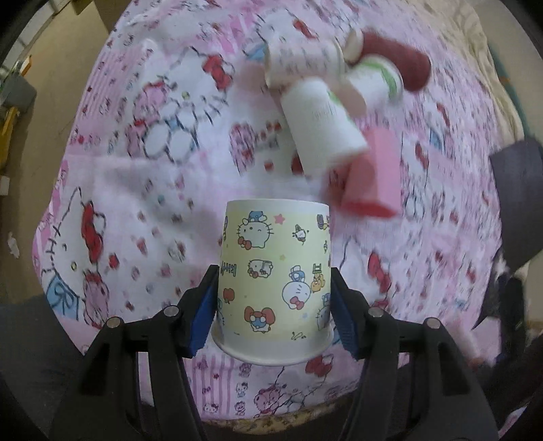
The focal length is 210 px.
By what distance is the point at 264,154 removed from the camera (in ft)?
0.685

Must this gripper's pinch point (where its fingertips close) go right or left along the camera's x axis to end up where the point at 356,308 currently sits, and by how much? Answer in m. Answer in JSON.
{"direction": "right", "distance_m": 0.035}

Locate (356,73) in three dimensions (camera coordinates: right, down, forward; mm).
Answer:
(98, -168, 188)

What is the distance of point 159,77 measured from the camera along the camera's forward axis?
0.526 ft

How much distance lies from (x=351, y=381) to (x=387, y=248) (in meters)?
0.213

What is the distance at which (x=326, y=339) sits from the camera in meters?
0.084

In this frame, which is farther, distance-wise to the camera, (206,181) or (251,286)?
(206,181)

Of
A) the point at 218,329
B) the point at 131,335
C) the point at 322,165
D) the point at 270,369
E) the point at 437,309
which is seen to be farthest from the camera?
the point at 437,309

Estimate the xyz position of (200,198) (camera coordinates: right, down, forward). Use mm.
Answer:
(-66, -17, 184)

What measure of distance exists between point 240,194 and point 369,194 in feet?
0.408

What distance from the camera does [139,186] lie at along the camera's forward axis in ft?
0.536

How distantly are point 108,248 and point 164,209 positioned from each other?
0.068 metres

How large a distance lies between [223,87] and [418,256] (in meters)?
0.358

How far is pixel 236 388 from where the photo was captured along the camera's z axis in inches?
7.00

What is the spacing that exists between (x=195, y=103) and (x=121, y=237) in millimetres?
147

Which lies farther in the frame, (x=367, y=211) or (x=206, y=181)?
(x=367, y=211)

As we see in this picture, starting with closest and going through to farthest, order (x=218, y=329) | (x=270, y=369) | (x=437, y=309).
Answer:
(x=218, y=329), (x=270, y=369), (x=437, y=309)

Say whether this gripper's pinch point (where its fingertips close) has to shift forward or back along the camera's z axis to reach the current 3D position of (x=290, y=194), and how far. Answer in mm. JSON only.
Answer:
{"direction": "forward", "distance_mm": 86}

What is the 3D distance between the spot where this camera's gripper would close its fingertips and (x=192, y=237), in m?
0.093

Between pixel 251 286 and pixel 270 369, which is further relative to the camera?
pixel 270 369

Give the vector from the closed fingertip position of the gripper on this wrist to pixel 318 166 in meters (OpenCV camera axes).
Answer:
(0.039, -0.078, 0.039)

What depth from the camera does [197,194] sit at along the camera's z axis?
0.600 feet

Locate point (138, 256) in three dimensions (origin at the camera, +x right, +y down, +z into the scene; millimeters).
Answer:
(-122, 36, 160)

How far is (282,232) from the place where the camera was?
0.085 metres

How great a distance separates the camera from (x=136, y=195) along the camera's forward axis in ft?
0.541

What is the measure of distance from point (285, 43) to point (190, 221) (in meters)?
0.199

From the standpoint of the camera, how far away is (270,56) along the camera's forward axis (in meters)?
0.156
